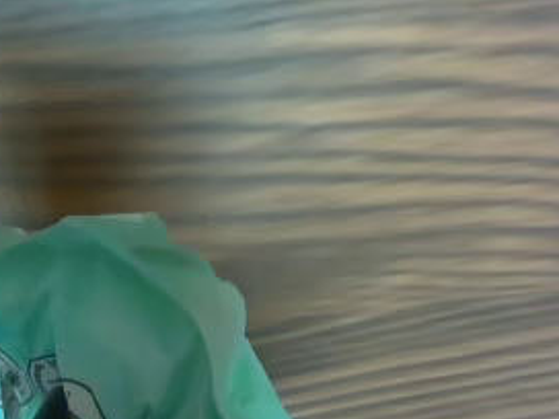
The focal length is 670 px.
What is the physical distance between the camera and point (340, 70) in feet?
0.549

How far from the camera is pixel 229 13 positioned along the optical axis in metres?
0.156

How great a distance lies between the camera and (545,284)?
0.652ft

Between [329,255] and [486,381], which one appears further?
[486,381]

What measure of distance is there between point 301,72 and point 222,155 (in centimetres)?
2.7

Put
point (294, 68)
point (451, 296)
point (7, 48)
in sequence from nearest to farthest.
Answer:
point (7, 48)
point (294, 68)
point (451, 296)

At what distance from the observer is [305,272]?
0.177 meters

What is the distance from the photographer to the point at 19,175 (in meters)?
0.149

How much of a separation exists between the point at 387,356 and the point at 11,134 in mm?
114

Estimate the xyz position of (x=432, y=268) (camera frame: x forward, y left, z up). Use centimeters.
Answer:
(18.8, -3.8, -1.5)

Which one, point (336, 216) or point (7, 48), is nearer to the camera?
point (7, 48)

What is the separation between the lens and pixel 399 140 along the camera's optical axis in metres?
0.176

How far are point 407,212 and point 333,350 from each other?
4.1 centimetres

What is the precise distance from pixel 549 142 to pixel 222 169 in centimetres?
8.5

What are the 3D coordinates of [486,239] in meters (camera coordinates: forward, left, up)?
(0.190, -0.052, -0.008)

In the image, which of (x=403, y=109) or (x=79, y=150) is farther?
(x=403, y=109)

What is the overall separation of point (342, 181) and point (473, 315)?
0.054 meters

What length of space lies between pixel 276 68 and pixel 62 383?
0.103 m

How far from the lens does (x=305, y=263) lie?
0.176 m

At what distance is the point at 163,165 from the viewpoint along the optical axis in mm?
159

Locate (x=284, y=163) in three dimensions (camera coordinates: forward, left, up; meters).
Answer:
(0.168, -0.001, 0.011)

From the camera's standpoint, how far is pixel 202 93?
0.519 ft

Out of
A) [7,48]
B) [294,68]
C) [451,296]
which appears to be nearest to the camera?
[7,48]
